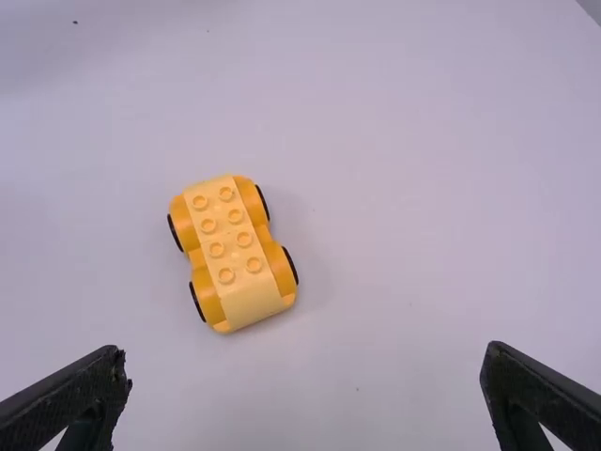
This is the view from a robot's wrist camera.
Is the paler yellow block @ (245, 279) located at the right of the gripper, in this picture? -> no
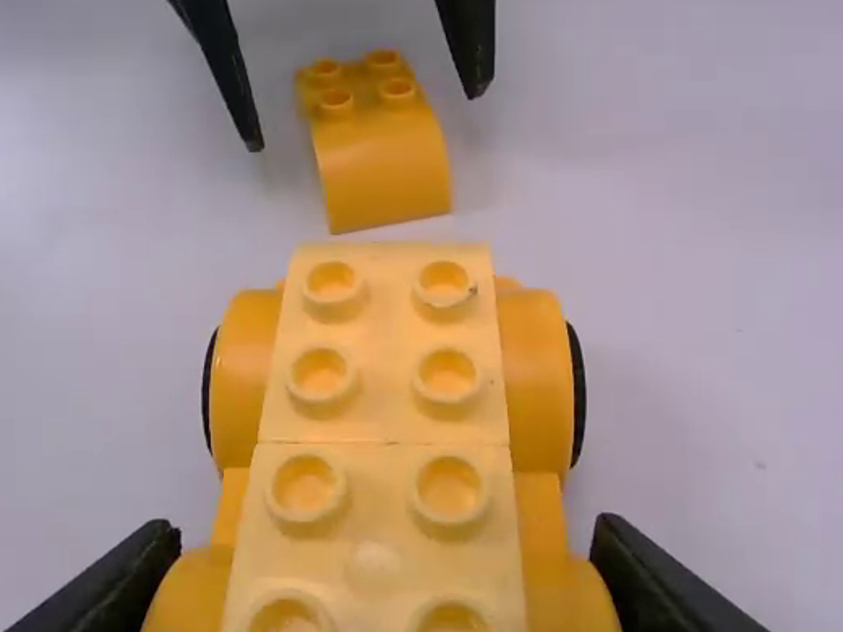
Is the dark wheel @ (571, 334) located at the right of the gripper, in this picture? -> yes
